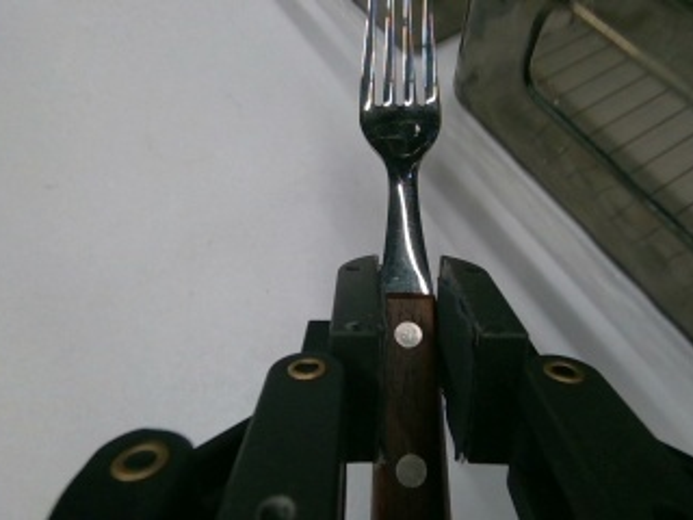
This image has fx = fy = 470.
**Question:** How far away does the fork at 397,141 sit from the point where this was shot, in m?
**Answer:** 0.109 meters

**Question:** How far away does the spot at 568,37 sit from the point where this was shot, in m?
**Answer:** 0.195 meters

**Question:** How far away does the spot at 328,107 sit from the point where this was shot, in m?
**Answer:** 0.191 meters

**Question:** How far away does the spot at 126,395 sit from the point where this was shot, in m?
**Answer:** 0.145 meters

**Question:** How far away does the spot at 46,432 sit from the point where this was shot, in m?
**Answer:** 0.143 meters

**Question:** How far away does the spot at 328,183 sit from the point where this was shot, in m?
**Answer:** 0.174 meters

